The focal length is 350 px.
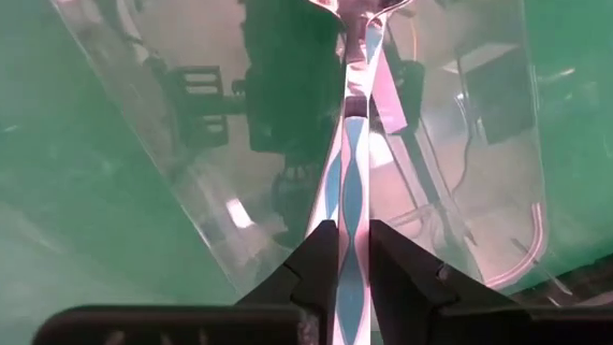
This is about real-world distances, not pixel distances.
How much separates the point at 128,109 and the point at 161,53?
0.081ft

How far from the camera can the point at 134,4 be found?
0.114 m

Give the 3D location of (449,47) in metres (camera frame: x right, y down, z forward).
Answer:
(0.051, -0.044, 0.122)

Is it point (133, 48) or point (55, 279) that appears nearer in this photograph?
point (133, 48)

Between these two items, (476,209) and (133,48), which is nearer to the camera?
(133,48)

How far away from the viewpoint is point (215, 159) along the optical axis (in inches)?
5.38

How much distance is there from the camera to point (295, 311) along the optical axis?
0.035 m

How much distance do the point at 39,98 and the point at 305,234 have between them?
0.112 m

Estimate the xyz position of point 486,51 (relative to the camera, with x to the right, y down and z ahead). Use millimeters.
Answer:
(65, -44, 123)

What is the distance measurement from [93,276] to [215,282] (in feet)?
0.181

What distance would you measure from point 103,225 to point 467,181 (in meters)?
0.154

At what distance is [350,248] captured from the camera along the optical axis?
3.76 inches

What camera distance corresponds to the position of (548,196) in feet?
0.486

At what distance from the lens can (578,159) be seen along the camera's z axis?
142 millimetres

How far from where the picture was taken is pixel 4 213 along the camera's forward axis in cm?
14.4

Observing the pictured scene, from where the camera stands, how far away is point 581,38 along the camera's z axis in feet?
0.402

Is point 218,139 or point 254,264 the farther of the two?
point 254,264

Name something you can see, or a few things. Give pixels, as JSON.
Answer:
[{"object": "teal spoon", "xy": [344, 195]}]
